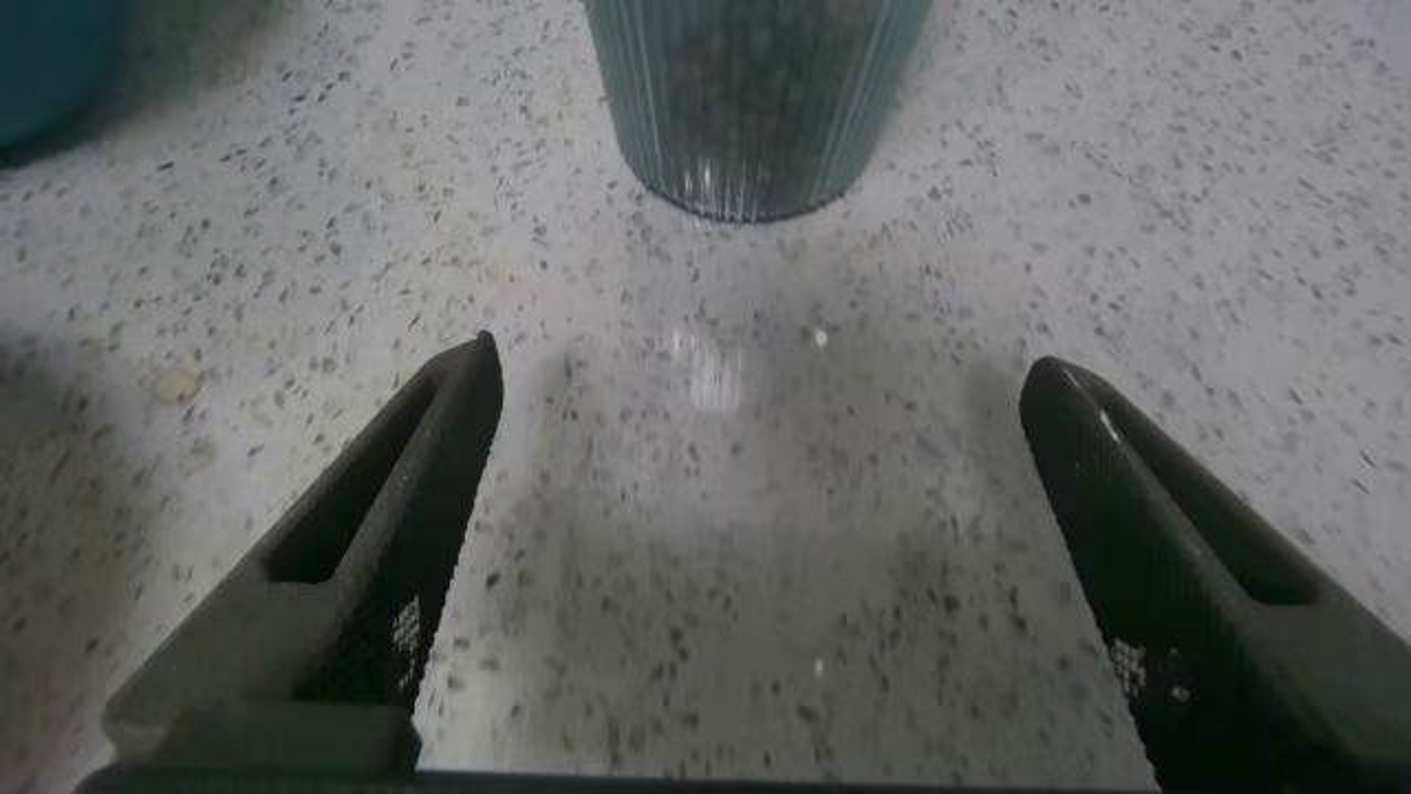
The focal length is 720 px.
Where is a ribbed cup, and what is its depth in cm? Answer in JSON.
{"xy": [752, 80], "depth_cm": 13.9}
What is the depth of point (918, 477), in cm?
15.5
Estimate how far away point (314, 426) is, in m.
0.159
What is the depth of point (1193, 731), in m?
0.078
